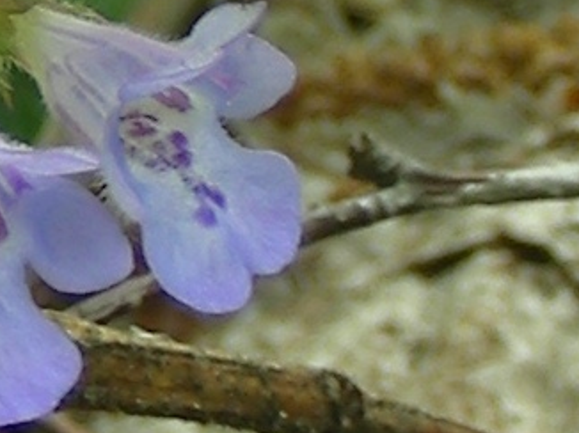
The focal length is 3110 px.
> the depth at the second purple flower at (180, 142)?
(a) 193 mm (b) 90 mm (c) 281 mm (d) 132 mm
d
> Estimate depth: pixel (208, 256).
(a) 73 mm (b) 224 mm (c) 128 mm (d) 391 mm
c
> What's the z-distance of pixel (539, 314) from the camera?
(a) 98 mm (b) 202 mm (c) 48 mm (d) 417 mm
b
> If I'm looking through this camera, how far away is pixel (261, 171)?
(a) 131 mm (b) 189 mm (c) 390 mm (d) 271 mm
a
